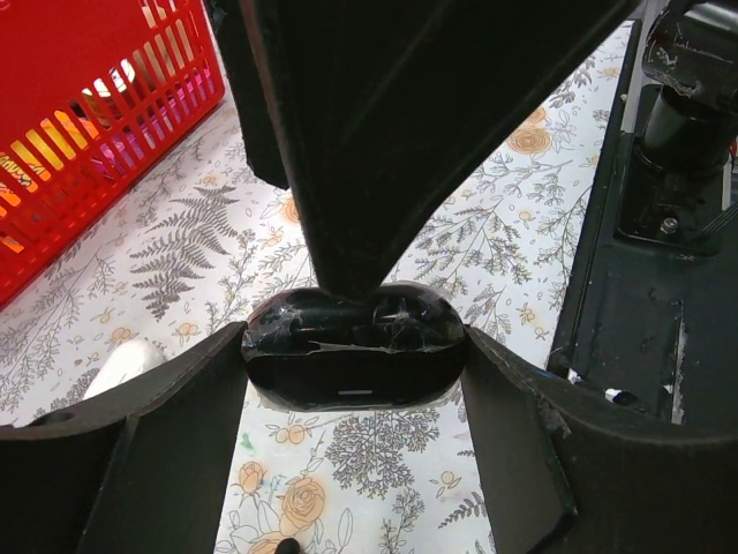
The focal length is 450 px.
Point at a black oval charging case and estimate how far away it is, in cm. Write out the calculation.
Position in the image: (321, 352)
Endpoints: (242, 352), (465, 343)
Apparent span = sqrt((465 - 242)^2 + (352 - 343)^2) = 223 px
True span ≈ 6.3 cm
Distance = focal length * true span / apparent span = 450 * 6.3 / 223 = 12.7 cm
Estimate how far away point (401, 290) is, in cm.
12.9
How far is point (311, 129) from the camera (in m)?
0.08
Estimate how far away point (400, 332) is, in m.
0.12
